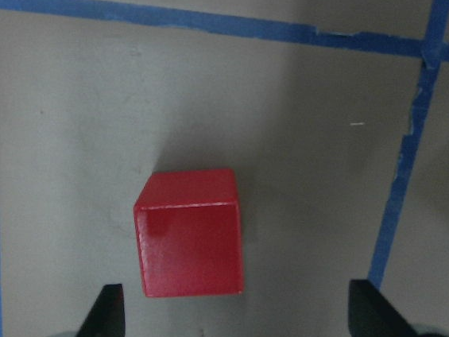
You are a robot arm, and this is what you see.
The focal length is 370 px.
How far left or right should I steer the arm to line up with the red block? Left: 2.1 centimetres.
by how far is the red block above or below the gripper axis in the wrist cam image Up: 3.3 centimetres.
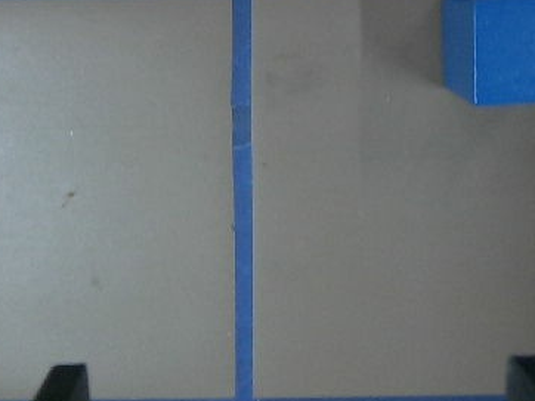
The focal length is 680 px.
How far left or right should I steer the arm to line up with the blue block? Right: 10.8 centimetres.
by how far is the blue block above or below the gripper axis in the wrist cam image Up: 8.3 centimetres.
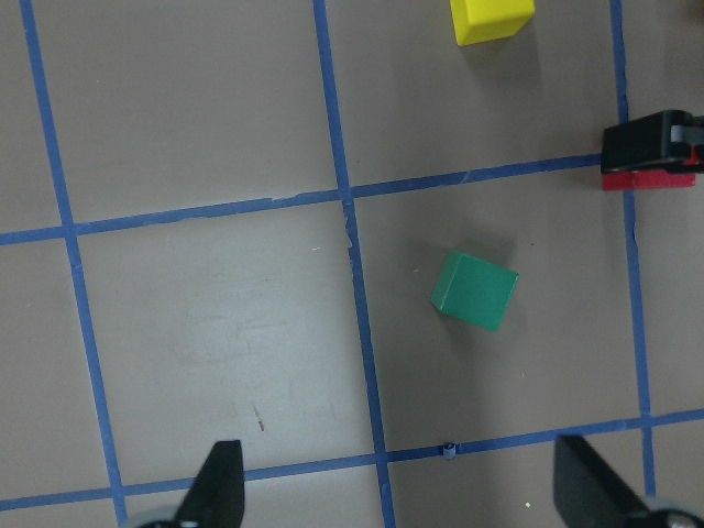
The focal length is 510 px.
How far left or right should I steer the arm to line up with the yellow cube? Right: 8.2 centimetres.
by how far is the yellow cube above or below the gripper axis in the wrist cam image Up: 21.4 centimetres.
